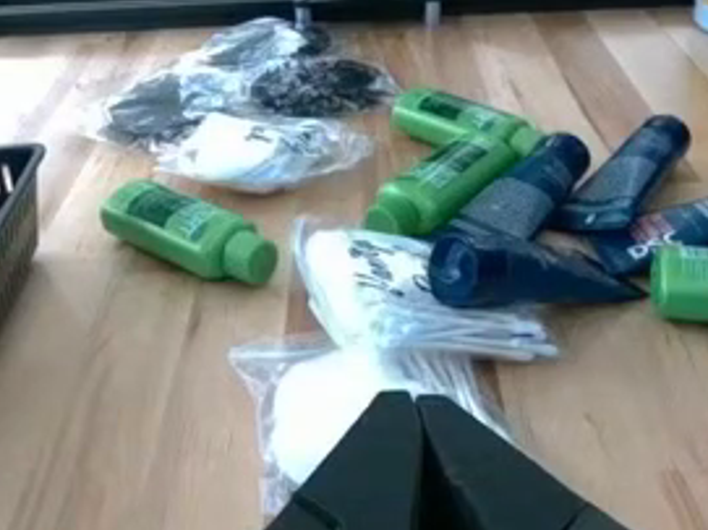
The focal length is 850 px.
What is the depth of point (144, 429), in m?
0.33
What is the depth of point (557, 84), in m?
0.60
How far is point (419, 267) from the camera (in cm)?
36.7
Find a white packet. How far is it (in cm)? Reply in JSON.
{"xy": [254, 157], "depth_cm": 47.7}
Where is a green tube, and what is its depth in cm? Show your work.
Pixel: (189, 231)
Opposite edges: (177, 264), (202, 201)
Span in the image = √((202 - 177)² + (264 - 201)²) = 68 px
Physical span ≈ 3.5 cm
Distance from the camera = focal length × physical span / span in the image = 850 × 3.5 / 68 = 43.8 cm
